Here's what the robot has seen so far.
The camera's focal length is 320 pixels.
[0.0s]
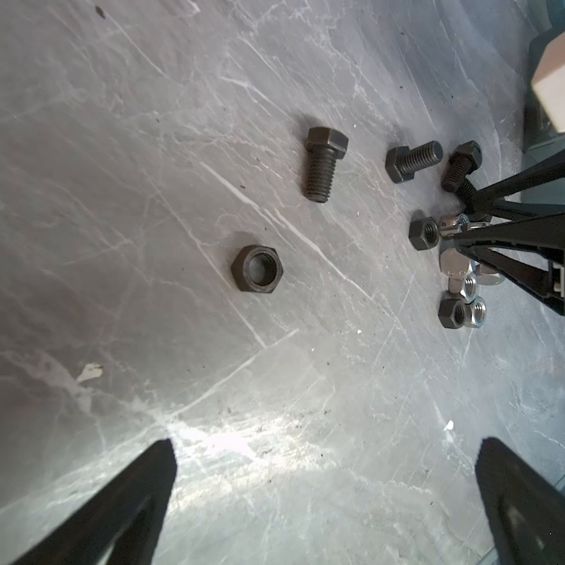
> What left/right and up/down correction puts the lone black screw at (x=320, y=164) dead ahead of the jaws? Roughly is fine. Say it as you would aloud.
Zero centimetres left and six centimetres up
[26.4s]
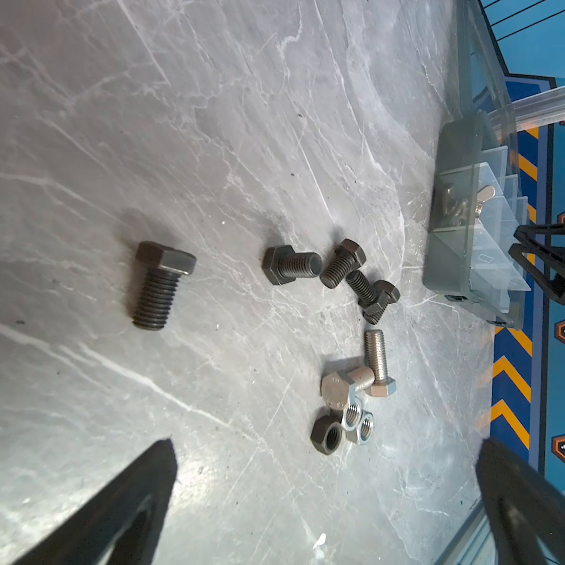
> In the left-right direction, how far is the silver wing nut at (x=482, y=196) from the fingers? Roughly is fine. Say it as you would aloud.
Eighteen centimetres right
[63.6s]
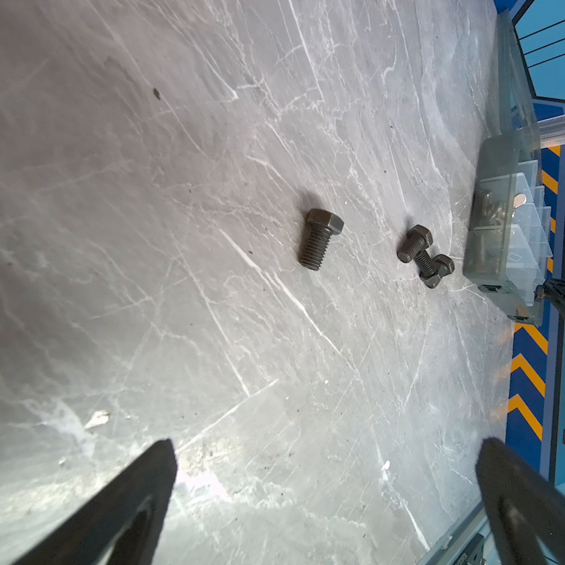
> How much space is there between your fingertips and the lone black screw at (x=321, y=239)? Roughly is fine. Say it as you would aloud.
Twelve centimetres
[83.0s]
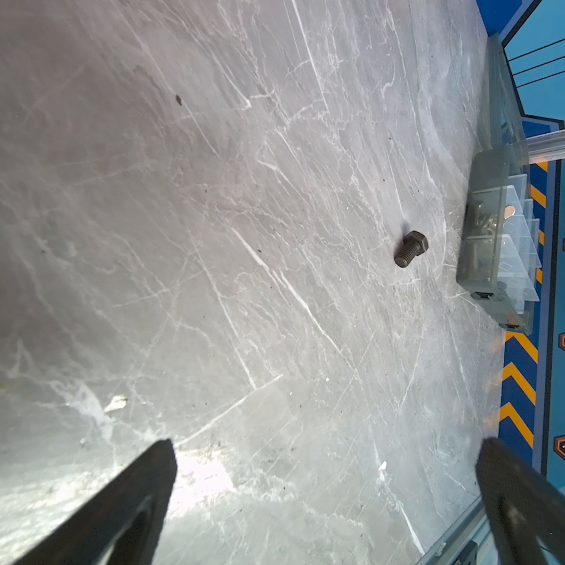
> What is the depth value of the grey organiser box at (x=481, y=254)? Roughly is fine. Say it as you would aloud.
Forty-two centimetres
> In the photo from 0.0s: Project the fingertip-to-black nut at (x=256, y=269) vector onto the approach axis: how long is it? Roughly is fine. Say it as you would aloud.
Eight centimetres
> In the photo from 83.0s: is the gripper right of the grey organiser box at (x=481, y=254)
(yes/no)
No
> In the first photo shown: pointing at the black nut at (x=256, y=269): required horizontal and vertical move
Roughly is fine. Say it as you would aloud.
Three centimetres left and two centimetres up
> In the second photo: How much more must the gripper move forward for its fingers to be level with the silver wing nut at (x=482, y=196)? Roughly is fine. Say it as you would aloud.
Twenty-nine centimetres
